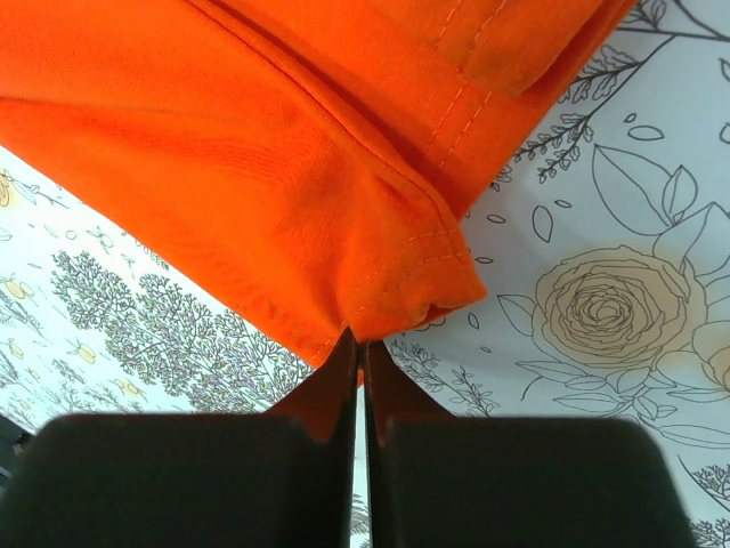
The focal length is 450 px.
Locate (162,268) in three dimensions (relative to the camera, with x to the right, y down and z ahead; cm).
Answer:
(-7.9, -0.4, 17.4)

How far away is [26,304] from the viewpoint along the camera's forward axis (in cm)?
23.0

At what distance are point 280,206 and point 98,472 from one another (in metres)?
0.105

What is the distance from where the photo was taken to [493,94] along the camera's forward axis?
96 mm

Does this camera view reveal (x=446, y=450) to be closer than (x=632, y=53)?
Yes

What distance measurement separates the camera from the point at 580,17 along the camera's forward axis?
7.7 cm

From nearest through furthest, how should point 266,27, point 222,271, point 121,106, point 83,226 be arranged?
point 266,27, point 121,106, point 222,271, point 83,226

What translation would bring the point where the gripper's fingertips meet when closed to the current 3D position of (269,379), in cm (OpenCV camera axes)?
(-3.9, 2.3, 3.9)

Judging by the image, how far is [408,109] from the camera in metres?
0.105

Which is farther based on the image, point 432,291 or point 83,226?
point 83,226

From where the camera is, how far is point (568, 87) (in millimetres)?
94

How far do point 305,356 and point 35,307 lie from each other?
0.529 feet

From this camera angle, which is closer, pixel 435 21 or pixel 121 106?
pixel 435 21

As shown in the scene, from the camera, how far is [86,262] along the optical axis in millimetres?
191

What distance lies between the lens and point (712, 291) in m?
0.105

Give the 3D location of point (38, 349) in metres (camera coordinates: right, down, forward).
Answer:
(-0.189, 0.041, 0.255)

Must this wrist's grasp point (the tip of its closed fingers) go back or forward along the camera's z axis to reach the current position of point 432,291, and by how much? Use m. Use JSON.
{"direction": "back", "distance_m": 0.029}

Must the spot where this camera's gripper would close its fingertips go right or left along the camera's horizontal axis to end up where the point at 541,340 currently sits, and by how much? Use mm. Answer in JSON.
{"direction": "right", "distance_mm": 52}

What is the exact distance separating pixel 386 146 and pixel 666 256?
7.1 cm

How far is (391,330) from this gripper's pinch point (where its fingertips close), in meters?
0.021

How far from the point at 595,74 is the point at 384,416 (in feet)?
0.262

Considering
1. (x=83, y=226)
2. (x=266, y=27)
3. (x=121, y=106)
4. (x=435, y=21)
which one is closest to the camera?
(x=435, y=21)

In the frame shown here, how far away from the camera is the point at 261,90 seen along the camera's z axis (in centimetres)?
11.6

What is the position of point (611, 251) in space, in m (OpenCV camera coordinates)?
(0.060, -0.007, 0.109)

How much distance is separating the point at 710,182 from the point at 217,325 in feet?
0.538

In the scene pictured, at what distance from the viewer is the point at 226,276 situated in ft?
0.516
